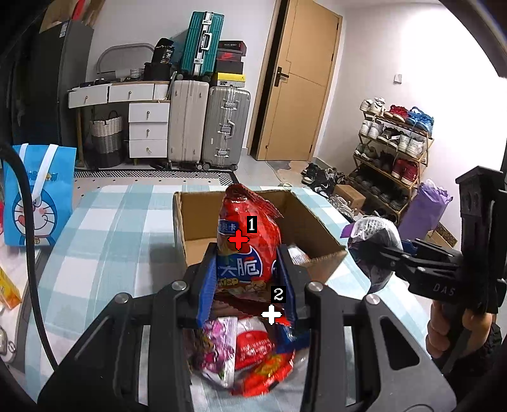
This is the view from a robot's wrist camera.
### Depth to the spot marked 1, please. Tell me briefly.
From where the picture was taken, the spot marked 1 is about 10.1 cm away.

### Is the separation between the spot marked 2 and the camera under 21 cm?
Yes

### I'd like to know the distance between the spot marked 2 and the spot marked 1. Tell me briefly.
The real-world distance between the spot marked 2 and the spot marked 1 is approximately 5.1 cm.

